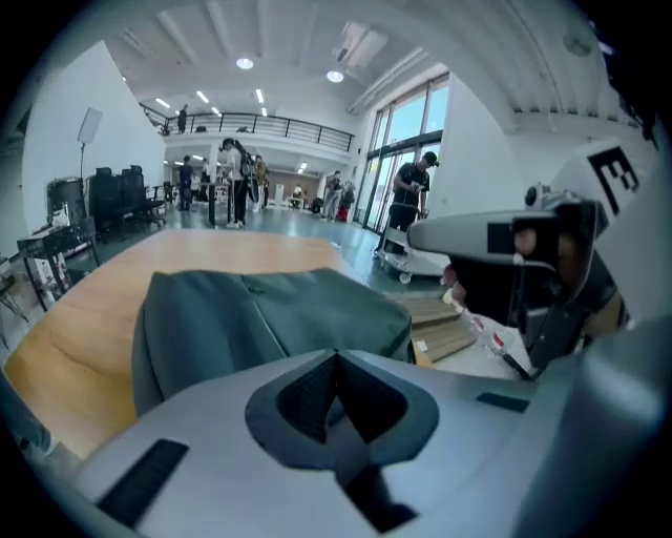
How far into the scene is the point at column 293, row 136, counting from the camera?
467.7 cm
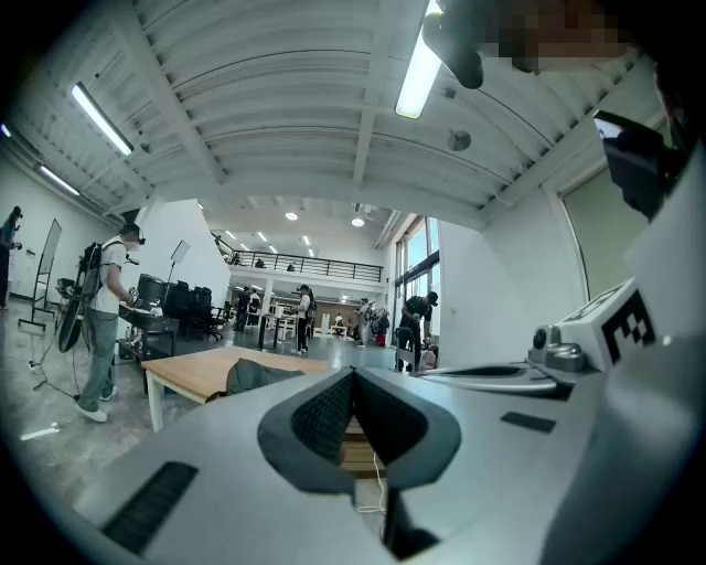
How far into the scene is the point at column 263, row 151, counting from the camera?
152.1 cm
